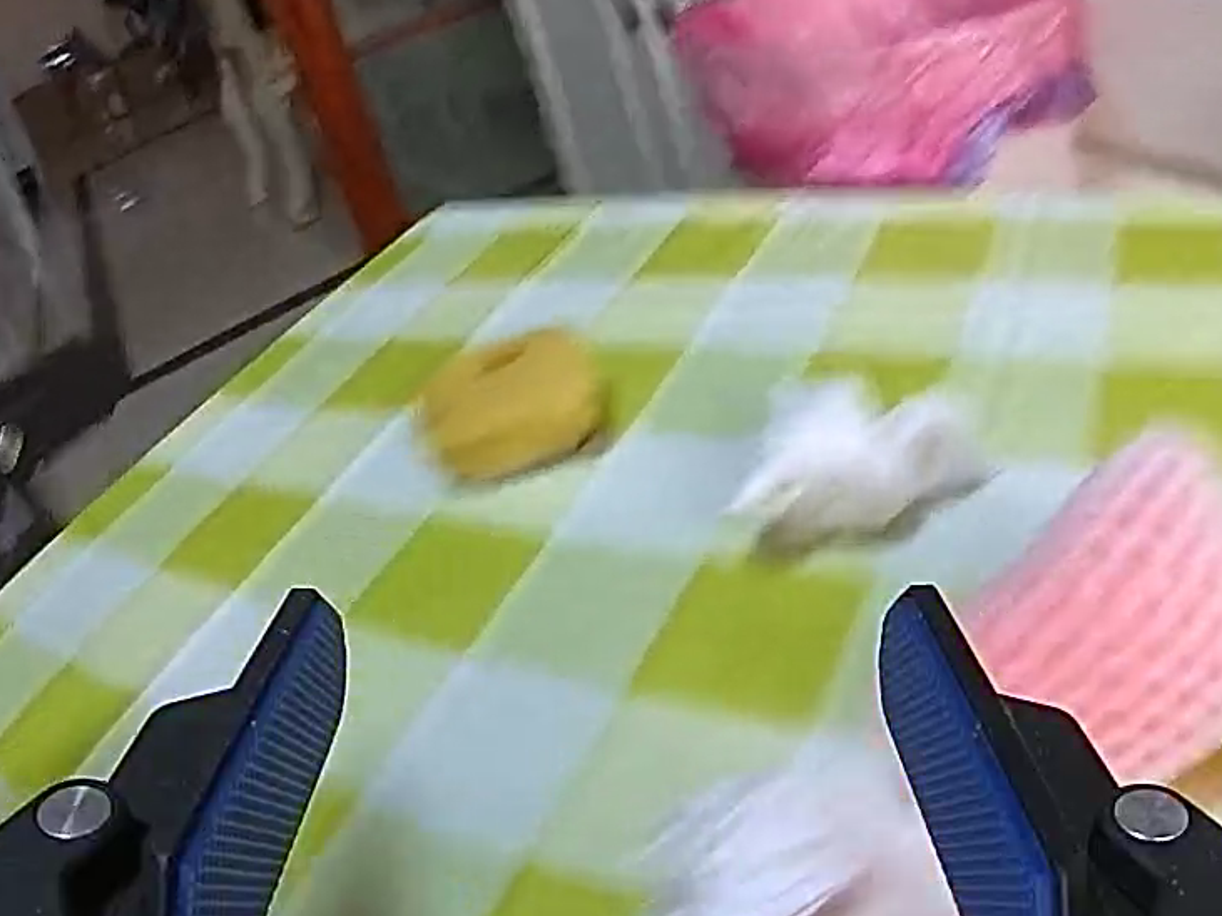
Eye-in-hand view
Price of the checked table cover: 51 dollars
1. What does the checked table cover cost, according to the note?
51 dollars
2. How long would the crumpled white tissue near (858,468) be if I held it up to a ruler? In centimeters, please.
7.3 centimetres
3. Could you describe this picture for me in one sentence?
A gripper reaches over a table with a green and white checked cover, where a round yellow-brown item, crumpled white pieces and a pink textured object lie, all a bit blurred.
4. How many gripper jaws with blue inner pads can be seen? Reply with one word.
Two
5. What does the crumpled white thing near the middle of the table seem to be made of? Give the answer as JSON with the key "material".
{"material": "thin paper or tissue"}
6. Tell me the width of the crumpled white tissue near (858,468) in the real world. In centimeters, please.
5.0 centimetres
